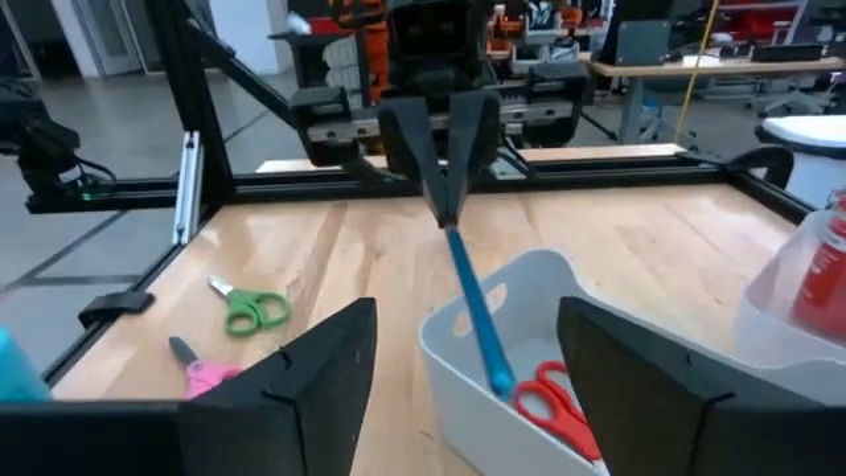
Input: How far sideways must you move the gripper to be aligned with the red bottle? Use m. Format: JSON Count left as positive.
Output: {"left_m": -0.292}
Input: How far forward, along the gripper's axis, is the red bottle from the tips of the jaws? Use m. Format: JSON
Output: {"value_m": 0.194}
